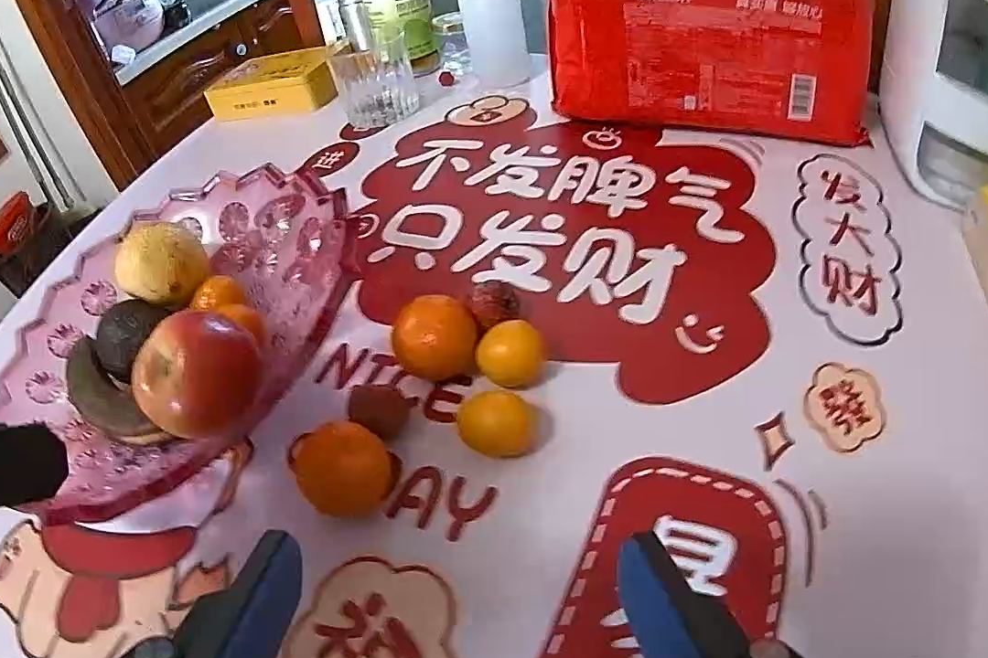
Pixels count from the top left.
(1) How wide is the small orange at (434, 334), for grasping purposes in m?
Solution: ~0.045 meters
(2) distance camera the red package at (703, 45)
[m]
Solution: ~0.354 meters
